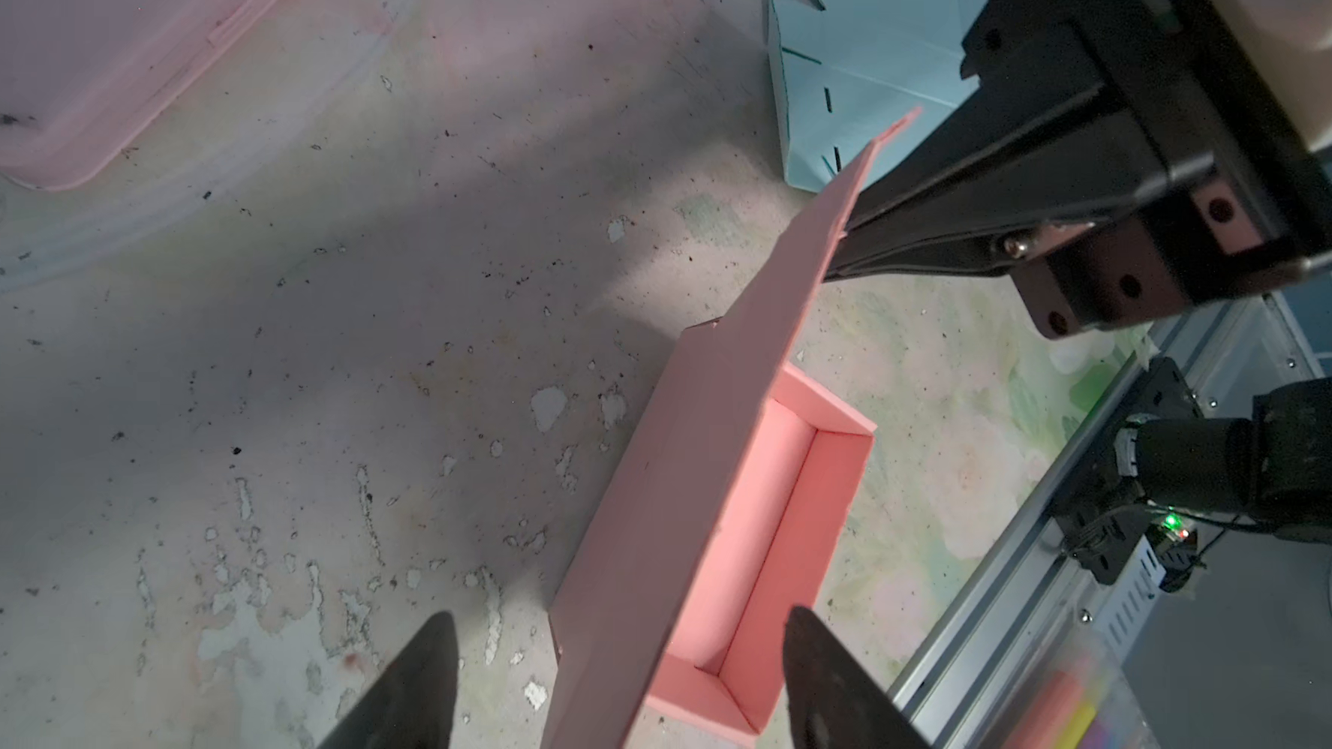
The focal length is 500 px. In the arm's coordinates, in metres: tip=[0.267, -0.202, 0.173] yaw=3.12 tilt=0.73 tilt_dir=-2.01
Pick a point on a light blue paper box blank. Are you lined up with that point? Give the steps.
Light blue paper box blank: pixel (870, 56)
Spot straight below the gripper: (498, 517)
Offset right in the image ≈ 0.261 m
Offset up in the image ≈ 0.297 m
Image right, in the arm's axes = (cos(yaw), sin(yaw)) = (cos(3.12), sin(3.12)) = (-1.000, 0.022)
Image up, in the arm's axes = (-sin(yaw), cos(yaw)) = (-0.022, -1.000)
Move = offset right × image right + offset up × image up = 0.261 × (-1.000, 0.022) + 0.297 × (-0.022, -1.000) = (-0.268, -0.291) m
New position = tip + move = (0.267, -0.202) + (-0.268, -0.291) = (-0.001, -0.493) m
Distance to move = √((-0.268)² + (-0.291)²) = 0.396 m
Lined up (within 0.02 m)? 0.396 ≥ 0.02, so no
